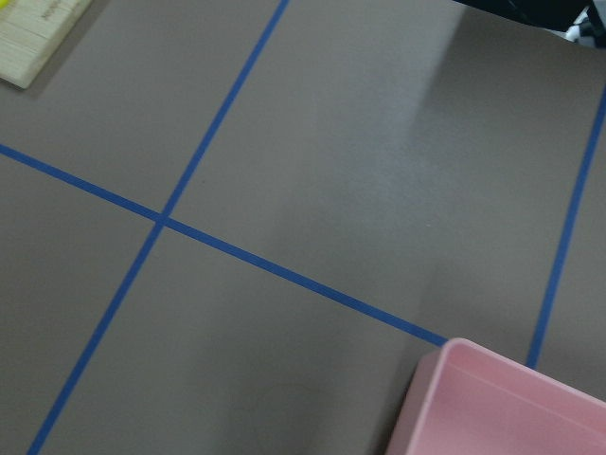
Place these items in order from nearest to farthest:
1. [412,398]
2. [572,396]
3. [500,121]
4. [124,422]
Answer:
1. [572,396]
2. [412,398]
3. [124,422]
4. [500,121]

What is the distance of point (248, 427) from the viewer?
0.42 m

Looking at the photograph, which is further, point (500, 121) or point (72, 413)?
point (500, 121)

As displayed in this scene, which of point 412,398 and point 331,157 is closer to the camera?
point 412,398

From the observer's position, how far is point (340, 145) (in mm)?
499

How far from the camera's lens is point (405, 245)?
0.47m

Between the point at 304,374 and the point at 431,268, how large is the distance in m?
0.17

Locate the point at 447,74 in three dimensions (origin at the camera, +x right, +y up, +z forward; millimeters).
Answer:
(171, 181, 522)

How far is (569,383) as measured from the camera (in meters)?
0.42

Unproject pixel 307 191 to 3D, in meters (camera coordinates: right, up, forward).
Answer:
(0.003, 0.038, 0.483)

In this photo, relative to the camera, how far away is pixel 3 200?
48.4cm

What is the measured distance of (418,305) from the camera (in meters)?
0.45

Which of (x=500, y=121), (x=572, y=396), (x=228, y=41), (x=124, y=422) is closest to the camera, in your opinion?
(x=572, y=396)

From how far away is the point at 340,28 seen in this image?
54.3 cm

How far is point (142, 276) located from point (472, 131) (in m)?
0.40

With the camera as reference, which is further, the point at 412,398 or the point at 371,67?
the point at 371,67

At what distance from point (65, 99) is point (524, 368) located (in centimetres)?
55.1

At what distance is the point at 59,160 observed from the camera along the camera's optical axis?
497 mm

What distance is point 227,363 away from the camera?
0.43m

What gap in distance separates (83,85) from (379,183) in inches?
14.54

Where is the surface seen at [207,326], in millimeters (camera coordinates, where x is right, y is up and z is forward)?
(-98, -102, 444)

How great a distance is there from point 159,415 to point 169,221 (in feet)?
0.64

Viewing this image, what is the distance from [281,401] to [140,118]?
1.153 ft
